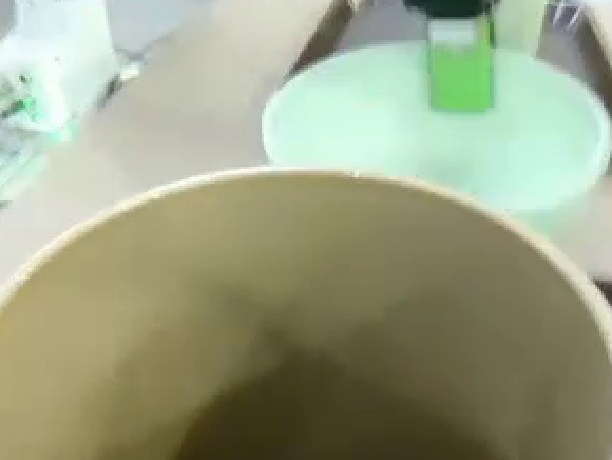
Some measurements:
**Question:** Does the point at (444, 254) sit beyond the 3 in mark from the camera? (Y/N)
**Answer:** Y

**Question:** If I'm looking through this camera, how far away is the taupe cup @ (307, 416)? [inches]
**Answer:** Close to 5.6 in.

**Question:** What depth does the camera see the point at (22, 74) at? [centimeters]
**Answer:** 88.8 cm.

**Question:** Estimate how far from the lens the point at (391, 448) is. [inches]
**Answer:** Looks like 5.5 in.

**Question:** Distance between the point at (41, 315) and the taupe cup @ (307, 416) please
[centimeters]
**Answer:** It comes to 5.8 cm.

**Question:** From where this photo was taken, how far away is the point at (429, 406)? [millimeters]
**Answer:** 130 mm or so.

